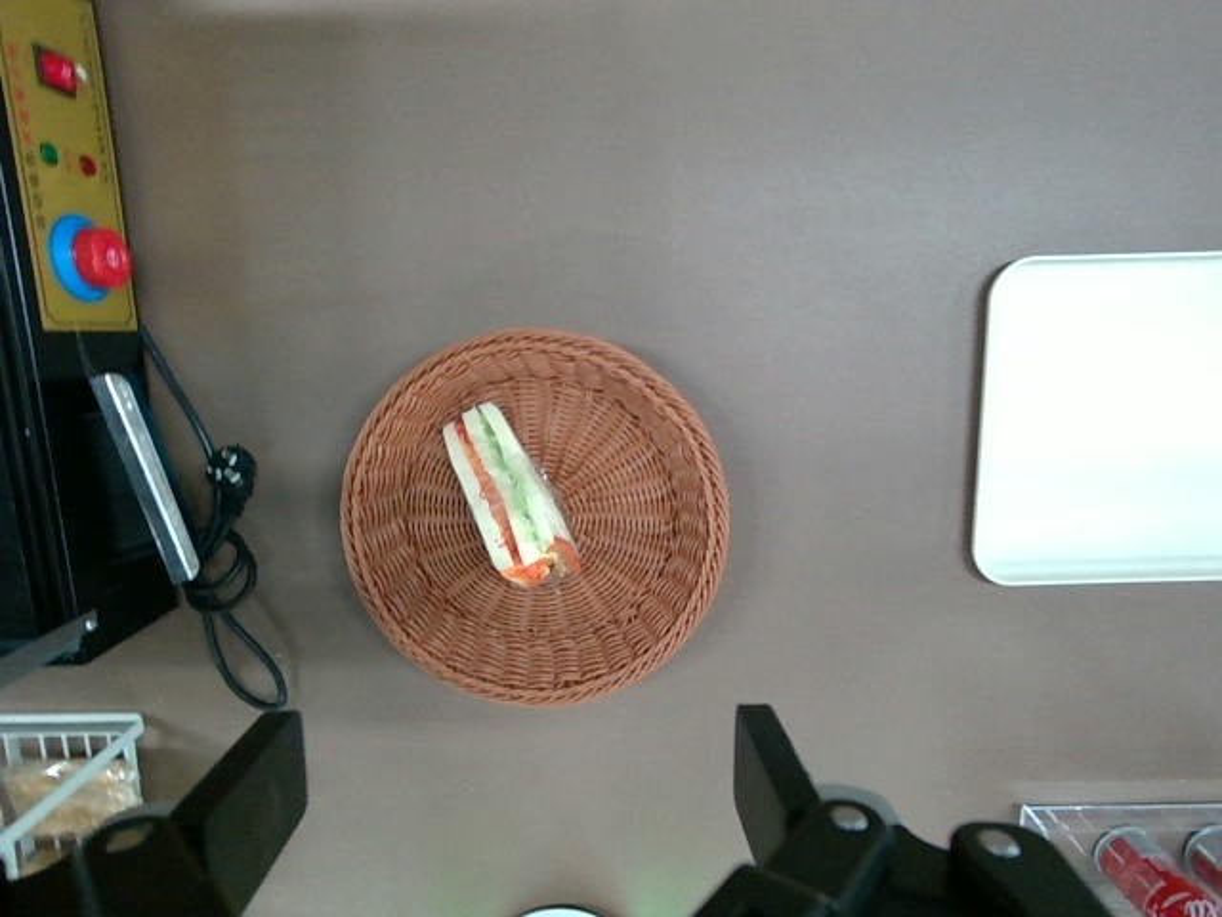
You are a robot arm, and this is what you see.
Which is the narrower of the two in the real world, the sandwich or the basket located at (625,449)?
sandwich
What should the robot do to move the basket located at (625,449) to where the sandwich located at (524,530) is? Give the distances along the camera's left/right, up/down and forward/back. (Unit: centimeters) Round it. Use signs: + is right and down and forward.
-7, 6, -9
